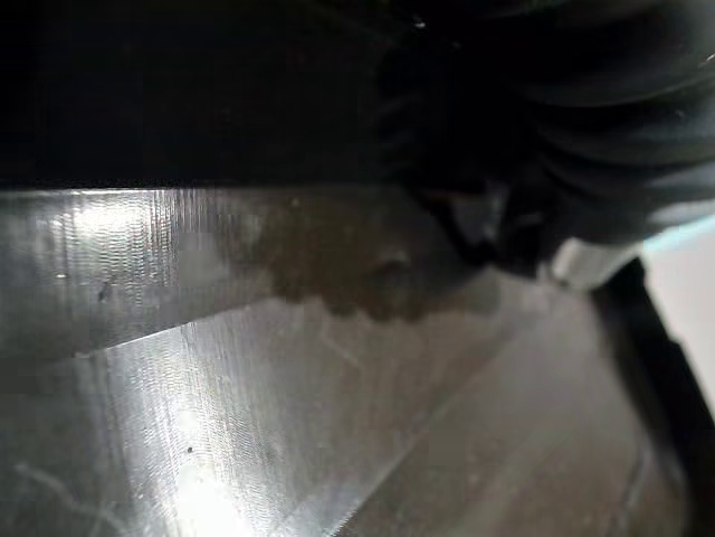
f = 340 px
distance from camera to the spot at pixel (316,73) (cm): 5.9
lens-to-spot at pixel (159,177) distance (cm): 4.9
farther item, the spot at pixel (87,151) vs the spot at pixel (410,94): spot at pixel (410,94)
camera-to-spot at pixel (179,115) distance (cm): 4.9
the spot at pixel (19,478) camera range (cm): 3.6
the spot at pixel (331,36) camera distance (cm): 5.8
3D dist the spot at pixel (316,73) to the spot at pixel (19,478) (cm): 6.8
